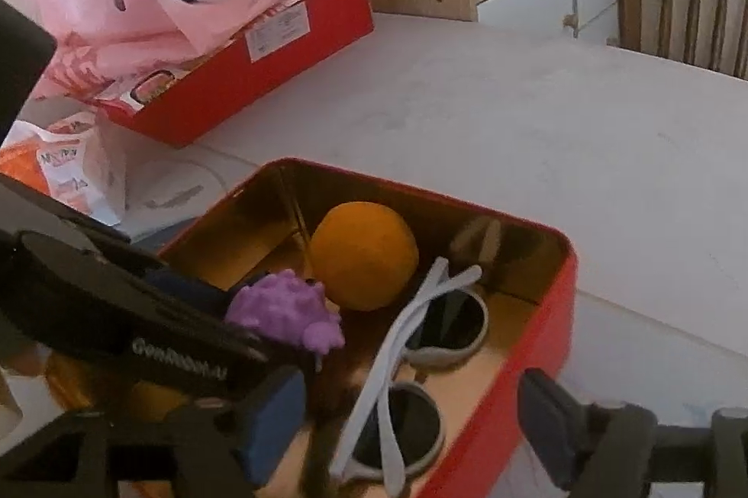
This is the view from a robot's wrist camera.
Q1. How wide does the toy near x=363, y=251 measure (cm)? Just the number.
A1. 5.0

